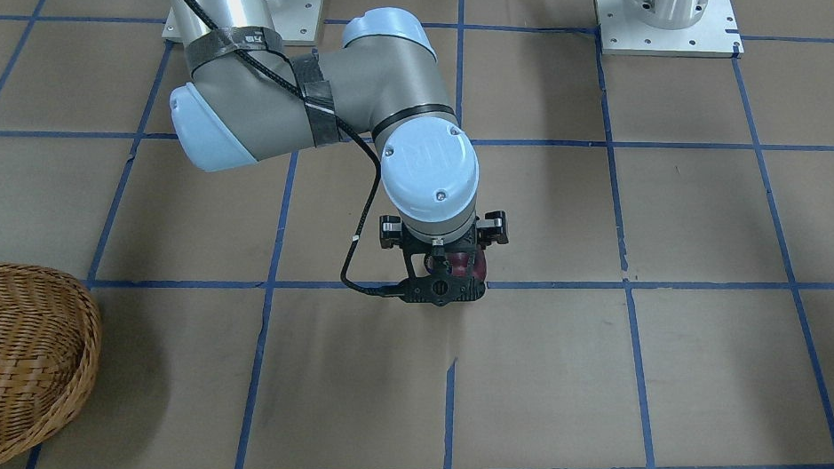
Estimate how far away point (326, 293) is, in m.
0.837
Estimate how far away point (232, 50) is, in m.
0.497
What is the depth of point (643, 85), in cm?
104.4
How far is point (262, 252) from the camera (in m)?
0.862
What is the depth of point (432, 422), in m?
0.765
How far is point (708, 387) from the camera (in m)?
0.798
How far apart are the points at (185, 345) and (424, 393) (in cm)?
31.6
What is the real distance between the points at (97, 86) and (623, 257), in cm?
86.8
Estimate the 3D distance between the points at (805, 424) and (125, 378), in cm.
85.3
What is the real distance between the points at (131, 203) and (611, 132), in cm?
72.8
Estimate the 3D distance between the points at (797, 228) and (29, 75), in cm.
122.3
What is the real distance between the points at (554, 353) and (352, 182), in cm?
39.0
